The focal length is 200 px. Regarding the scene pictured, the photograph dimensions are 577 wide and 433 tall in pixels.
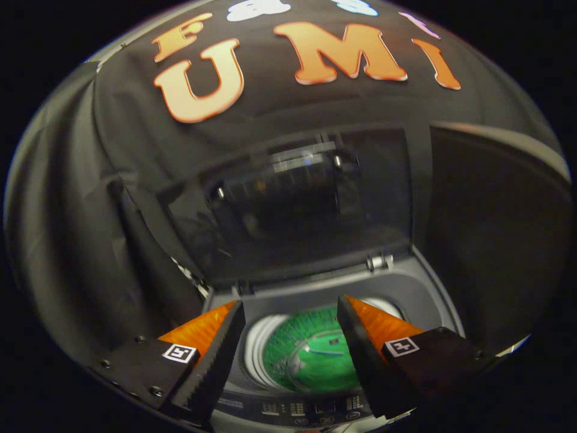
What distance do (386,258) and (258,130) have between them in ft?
1.562

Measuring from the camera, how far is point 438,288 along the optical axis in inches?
8.53

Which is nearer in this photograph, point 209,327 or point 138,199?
point 209,327

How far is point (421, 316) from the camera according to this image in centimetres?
22.3

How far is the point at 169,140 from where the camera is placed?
518mm

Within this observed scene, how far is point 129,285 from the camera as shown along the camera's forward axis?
47.0 centimetres

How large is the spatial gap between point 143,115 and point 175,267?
0.681 meters

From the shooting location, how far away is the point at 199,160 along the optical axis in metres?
0.554

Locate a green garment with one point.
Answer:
[314,354]

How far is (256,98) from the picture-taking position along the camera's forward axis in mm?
444

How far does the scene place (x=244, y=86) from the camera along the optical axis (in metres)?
0.424

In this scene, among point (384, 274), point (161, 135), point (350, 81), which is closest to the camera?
point (384, 274)

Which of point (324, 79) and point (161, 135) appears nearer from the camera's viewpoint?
point (324, 79)

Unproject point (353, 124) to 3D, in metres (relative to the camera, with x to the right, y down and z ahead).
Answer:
(0.175, -0.291, 0.463)

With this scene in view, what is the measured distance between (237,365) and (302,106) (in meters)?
0.684

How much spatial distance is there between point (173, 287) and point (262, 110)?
2.590 feet

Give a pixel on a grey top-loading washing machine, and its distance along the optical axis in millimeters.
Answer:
[416, 294], 249 millimeters

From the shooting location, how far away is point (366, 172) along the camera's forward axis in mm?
482

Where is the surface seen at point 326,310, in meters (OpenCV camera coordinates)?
(0.073, 0.202, 0.329)
